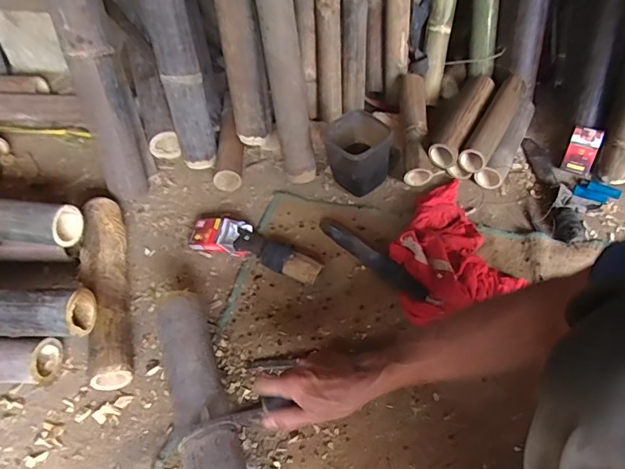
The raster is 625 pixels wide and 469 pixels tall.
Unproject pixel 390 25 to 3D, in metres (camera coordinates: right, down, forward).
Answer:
(0.179, -0.459, 1.028)

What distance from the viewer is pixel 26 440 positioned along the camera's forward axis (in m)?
0.698

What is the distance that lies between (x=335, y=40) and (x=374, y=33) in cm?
11.6

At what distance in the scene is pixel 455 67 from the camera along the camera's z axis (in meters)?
1.063

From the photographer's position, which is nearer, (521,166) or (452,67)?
(521,166)

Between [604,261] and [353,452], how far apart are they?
438 mm

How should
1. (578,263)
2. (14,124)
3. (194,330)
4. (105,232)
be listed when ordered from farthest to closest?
(14,124)
(105,232)
(578,263)
(194,330)

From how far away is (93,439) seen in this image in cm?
68.6

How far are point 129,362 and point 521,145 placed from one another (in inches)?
34.02

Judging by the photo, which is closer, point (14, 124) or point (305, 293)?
point (305, 293)

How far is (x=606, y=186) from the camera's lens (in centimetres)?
85.6

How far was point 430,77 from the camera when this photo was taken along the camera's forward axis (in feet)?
3.374

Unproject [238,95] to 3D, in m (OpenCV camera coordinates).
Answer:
(-0.129, -0.256, 0.903)

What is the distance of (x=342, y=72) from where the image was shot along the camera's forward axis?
3.307ft

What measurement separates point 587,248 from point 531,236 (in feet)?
0.333

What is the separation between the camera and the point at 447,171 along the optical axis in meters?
0.928

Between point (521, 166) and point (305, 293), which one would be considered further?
point (521, 166)

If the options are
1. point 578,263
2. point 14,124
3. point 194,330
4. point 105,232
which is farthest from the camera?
point 14,124

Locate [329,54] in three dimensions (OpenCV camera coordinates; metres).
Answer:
(0.043, -0.380, 1.007)

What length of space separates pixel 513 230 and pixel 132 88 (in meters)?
0.881

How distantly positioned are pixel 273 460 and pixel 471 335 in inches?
14.02

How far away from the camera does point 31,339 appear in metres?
0.723

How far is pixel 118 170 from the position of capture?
911 mm
